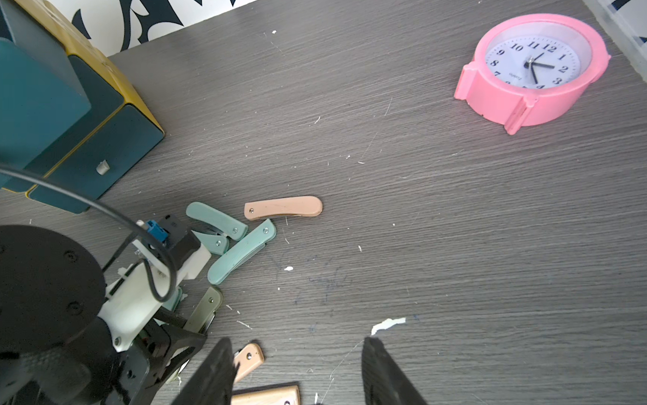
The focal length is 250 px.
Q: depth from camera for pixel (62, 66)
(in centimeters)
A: Roughly 22.4 centimeters.
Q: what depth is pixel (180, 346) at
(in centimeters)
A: Roughly 21.4 centimeters.
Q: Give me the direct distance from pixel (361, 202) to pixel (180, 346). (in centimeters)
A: Roughly 21.9 centimeters.
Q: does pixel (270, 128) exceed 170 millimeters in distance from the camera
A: Yes.
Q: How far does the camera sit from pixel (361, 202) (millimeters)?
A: Roughly 287 millimeters.
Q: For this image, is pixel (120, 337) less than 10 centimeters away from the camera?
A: No.
